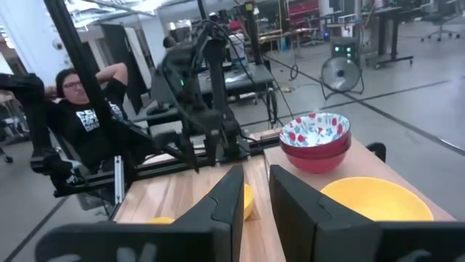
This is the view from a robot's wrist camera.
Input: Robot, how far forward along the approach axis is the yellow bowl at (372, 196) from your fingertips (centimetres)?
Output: 17.3 centimetres in the pointing direction.
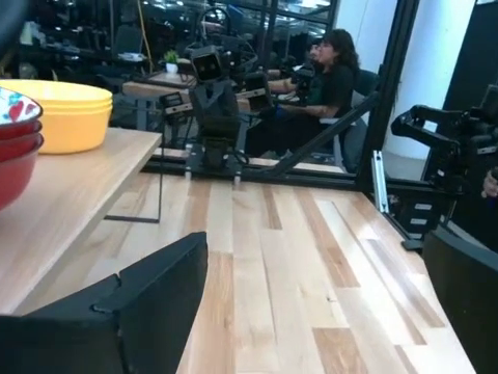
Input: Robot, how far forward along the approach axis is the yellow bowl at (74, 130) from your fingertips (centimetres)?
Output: 24.8 centimetres in the pointing direction.
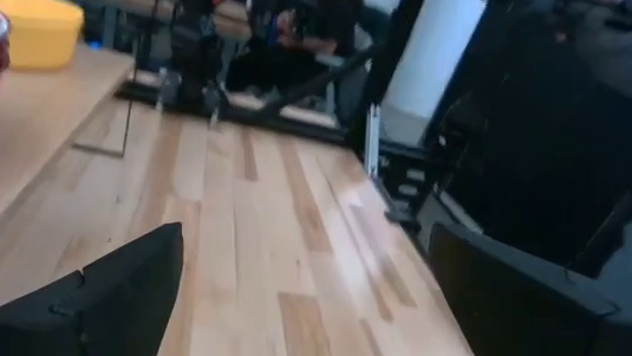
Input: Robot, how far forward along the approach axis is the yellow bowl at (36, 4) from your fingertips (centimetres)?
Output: 31.0 centimetres in the pointing direction.
